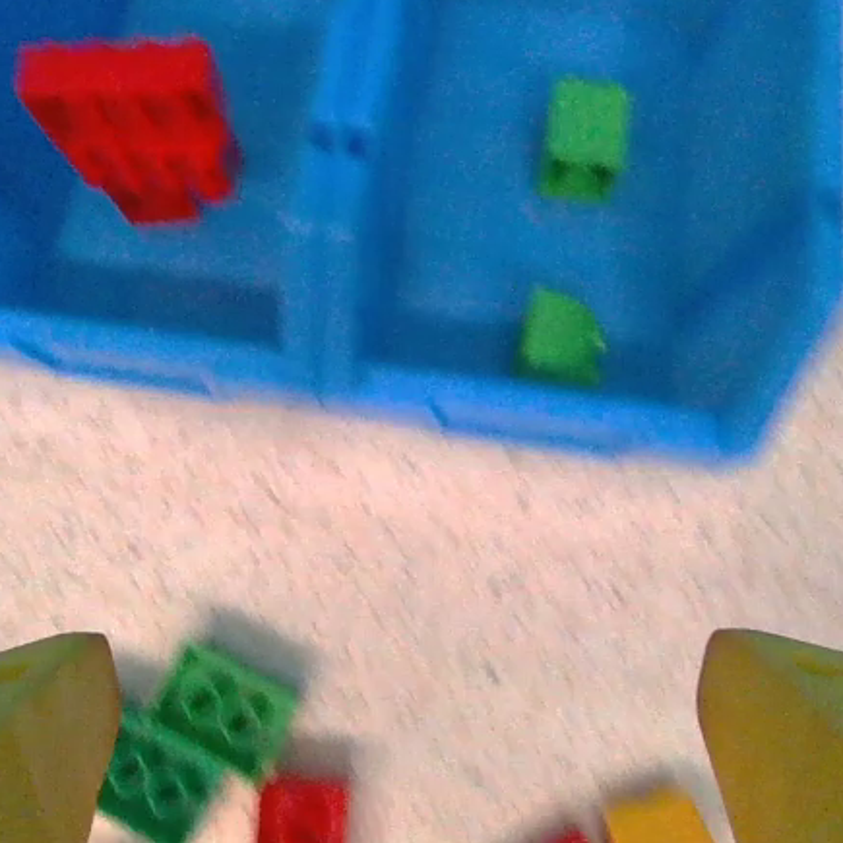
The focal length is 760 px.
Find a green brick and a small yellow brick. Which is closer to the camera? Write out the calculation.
Green brick: pixel (590, 111), depth ≈ 31.7 cm
Small yellow brick: pixel (661, 818), depth ≈ 26.4 cm
Compare the depths: 26.4 < 31.7
Answer: small yellow brick
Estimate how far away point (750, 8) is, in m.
0.284
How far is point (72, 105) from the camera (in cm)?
25.4
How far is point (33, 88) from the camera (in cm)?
25.1
